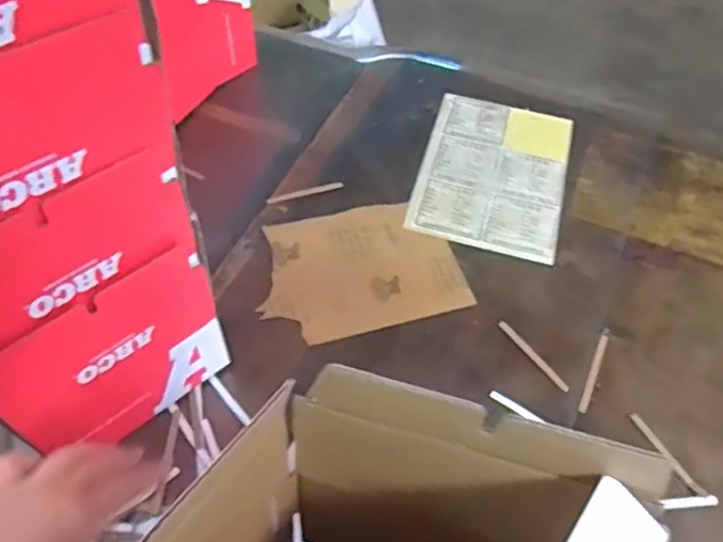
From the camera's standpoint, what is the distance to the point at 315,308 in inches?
26.33

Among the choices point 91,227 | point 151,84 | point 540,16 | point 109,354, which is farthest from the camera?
point 540,16

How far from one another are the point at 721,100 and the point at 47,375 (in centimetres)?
222.9

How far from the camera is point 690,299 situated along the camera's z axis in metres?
0.714

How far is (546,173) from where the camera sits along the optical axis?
81.1 cm

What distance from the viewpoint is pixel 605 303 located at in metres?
0.701

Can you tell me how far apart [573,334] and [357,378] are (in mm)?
463

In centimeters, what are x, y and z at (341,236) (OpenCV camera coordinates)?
(-2.3, -4.0, 73.8)

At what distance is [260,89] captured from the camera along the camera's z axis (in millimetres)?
899

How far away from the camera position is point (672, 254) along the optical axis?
0.753 meters

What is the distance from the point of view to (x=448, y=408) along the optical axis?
27.0 centimetres

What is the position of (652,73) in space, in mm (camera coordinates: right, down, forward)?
(950, -646, 2077)

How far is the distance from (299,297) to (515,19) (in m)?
2.242

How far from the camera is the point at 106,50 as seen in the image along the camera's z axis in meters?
0.320

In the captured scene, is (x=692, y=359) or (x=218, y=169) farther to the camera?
(x=218, y=169)

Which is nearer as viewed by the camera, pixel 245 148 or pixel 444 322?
pixel 444 322

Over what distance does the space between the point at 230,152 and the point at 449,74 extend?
13.12 inches

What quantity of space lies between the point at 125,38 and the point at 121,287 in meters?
0.187

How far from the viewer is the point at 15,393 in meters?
0.442

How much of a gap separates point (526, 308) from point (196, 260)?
1.199 ft

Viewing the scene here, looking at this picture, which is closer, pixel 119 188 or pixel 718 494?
pixel 119 188

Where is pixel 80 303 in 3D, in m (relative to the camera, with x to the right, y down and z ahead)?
(-0.191, 0.022, 0.433)

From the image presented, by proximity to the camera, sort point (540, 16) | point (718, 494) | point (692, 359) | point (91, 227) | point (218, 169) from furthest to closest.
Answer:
point (540, 16) > point (218, 169) > point (692, 359) > point (718, 494) > point (91, 227)
